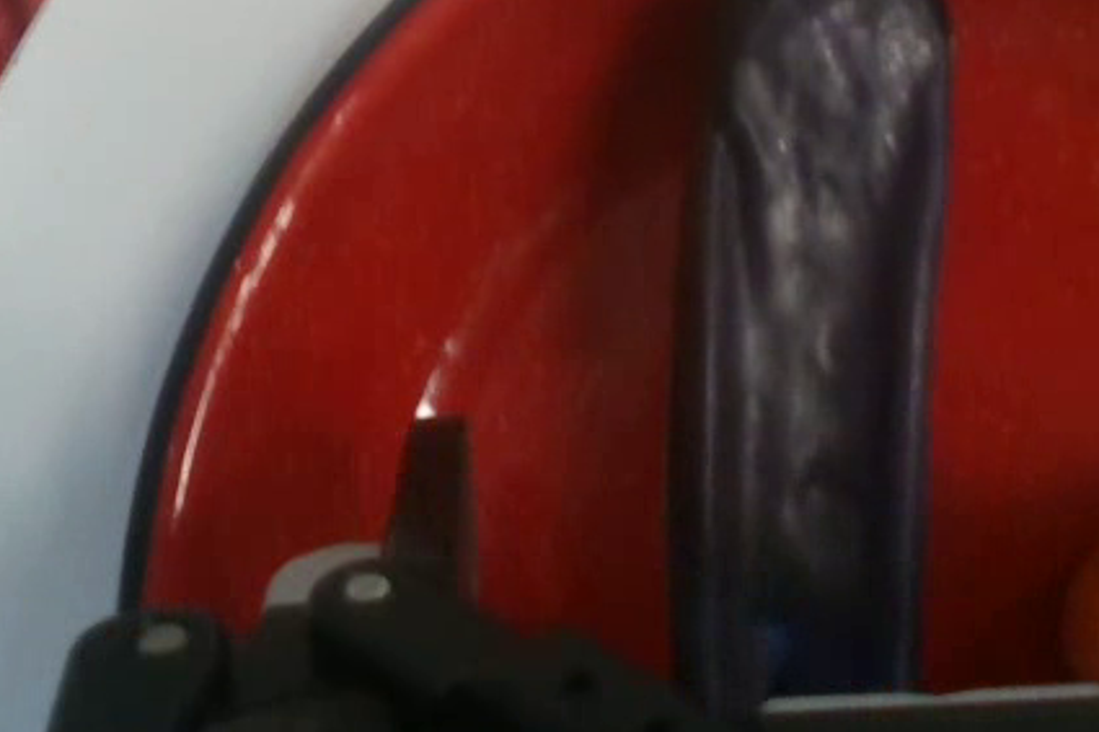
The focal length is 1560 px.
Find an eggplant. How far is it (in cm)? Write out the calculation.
Location: (818, 239)
Opposite edges: (683, 299), (926, 314)
Apparent span = √((926 - 683)² + (314 - 299)²) = 243 px
Real span ≈ 3.2 cm
Depth = focal length · real span / apparent span = 1560 · 3.2 / 243 = 20.5 cm
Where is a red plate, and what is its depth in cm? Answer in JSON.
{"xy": [443, 265], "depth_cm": 23.6}
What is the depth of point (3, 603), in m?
0.235
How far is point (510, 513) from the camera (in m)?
0.233
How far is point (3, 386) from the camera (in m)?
0.242
